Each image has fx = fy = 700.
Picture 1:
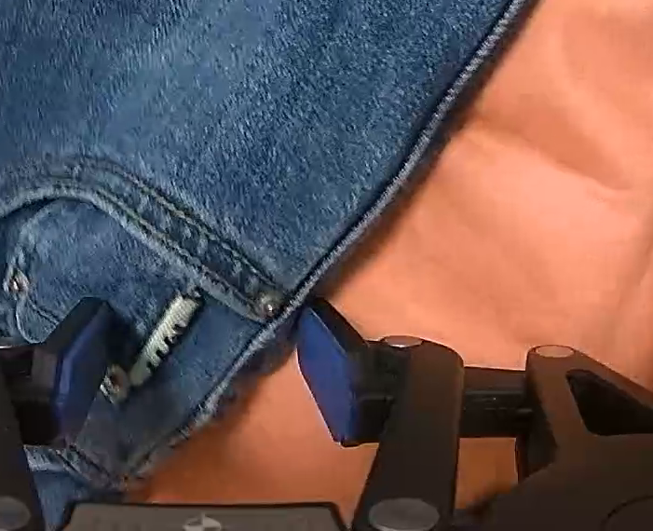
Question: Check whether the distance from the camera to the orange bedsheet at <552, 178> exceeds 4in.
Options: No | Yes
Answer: Yes

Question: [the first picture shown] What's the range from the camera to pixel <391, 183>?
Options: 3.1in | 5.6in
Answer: 5.6in

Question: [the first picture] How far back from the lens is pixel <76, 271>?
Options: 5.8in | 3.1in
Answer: 5.8in

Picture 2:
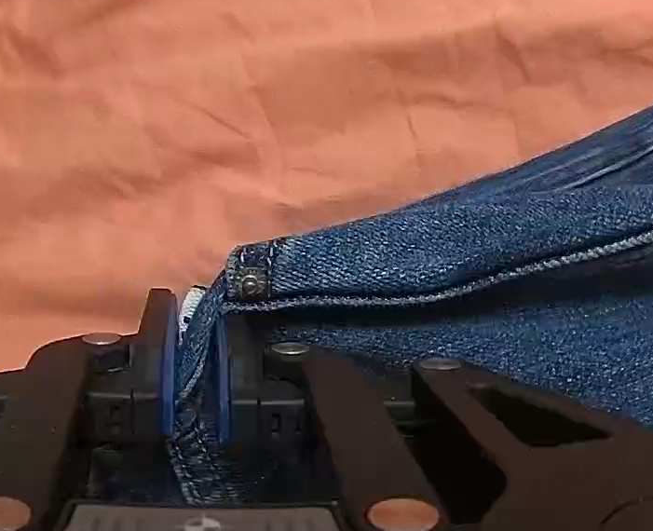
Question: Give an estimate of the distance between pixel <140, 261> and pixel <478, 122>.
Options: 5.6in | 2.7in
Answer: 5.6in

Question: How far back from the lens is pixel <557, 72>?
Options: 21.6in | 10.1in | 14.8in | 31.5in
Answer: 10.1in

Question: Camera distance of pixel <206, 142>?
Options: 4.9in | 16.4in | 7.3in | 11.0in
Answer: 11.0in

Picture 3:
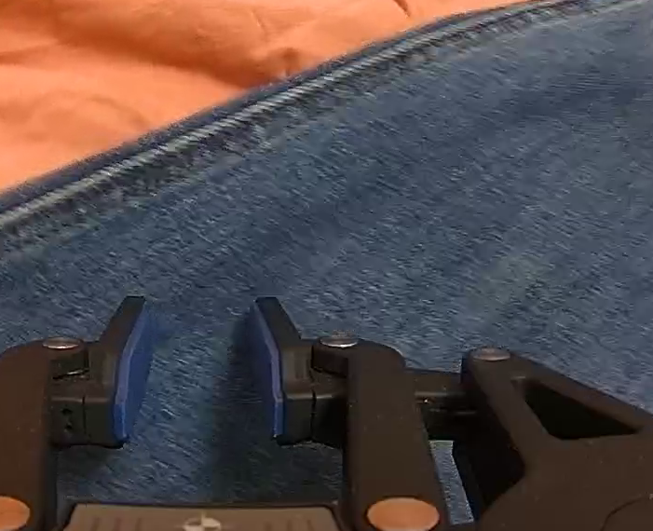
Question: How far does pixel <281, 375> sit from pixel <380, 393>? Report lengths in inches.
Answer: 0.8in

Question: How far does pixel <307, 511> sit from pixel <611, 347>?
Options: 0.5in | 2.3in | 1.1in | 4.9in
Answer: 4.9in

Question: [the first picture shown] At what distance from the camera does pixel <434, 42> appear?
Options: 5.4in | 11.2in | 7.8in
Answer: 5.4in

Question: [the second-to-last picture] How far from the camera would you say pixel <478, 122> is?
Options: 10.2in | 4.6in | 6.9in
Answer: 10.2in

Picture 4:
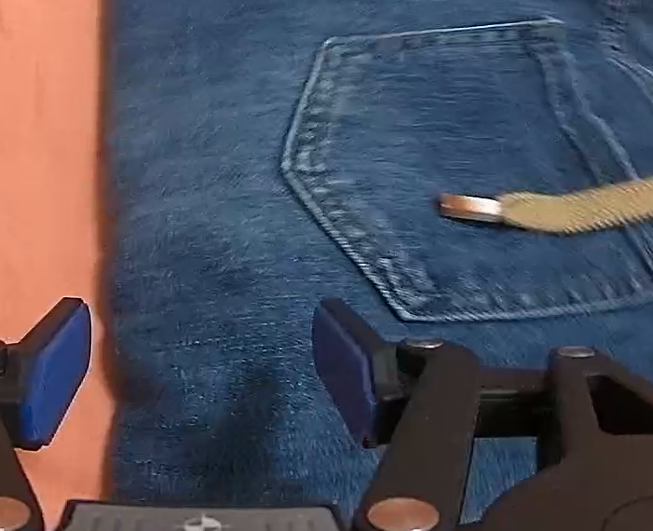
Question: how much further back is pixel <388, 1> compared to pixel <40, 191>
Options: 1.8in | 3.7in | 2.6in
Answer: 1.8in

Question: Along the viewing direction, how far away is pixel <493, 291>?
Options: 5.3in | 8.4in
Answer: 8.4in

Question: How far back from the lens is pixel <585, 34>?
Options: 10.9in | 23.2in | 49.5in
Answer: 10.9in

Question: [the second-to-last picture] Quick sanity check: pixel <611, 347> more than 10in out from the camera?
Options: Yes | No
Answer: No

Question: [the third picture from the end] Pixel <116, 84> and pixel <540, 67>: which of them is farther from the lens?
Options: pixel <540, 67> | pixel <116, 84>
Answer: pixel <116, 84>

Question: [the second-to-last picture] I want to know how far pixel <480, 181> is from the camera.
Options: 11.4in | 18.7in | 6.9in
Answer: 6.9in

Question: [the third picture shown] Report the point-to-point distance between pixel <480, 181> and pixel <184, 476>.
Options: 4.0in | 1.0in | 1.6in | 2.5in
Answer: 4.0in

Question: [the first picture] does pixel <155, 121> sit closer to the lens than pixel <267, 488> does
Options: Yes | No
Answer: Yes

